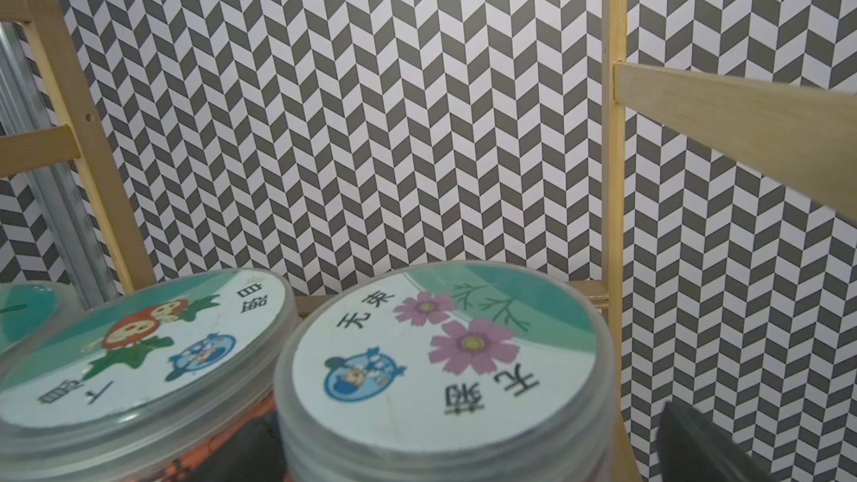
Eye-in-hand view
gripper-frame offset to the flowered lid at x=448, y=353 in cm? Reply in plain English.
The arm brings its fingertips to the flowered lid at x=448, y=353 by translating the gripper 0.0 centimeters left, 1.7 centimeters up and 0.4 centimeters forward.
